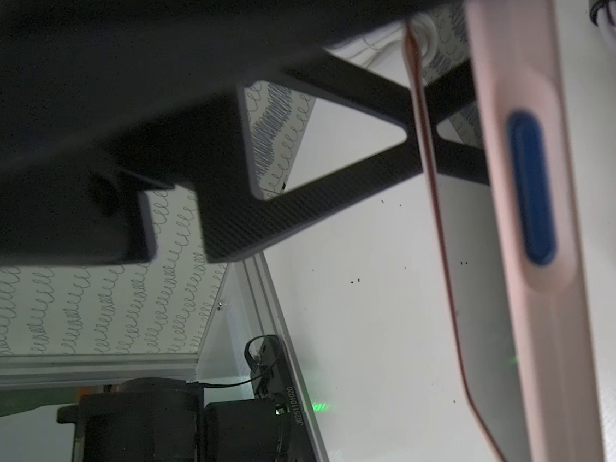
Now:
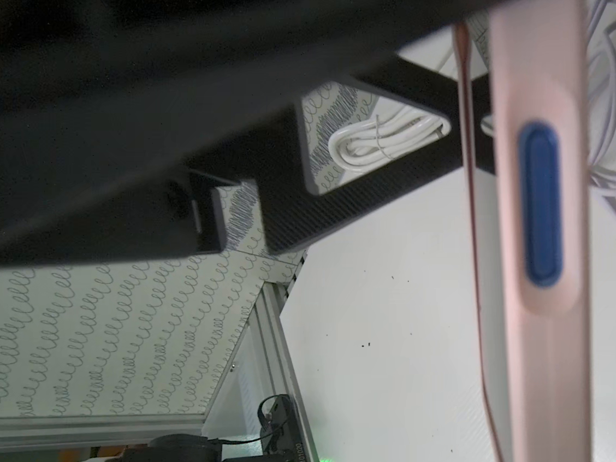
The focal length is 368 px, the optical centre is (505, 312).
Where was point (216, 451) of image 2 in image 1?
[195, 395]
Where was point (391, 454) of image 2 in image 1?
[387, 401]
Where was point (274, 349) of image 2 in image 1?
[259, 287]
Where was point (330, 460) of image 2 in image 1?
[323, 405]
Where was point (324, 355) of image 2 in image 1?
[311, 293]
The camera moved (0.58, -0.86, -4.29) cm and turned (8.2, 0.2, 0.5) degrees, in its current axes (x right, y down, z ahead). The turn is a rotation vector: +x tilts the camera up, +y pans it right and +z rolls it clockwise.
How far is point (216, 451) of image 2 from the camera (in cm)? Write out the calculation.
In image 1: (195, 395)
Lens distortion: small, but non-square pixels can throw off triangulation
Depth by eye ≈ 34.7 cm
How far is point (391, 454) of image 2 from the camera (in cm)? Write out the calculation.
In image 1: (387, 401)
Lens distortion: small, but non-square pixels can throw off triangulation
Depth by eye ≈ 31.0 cm
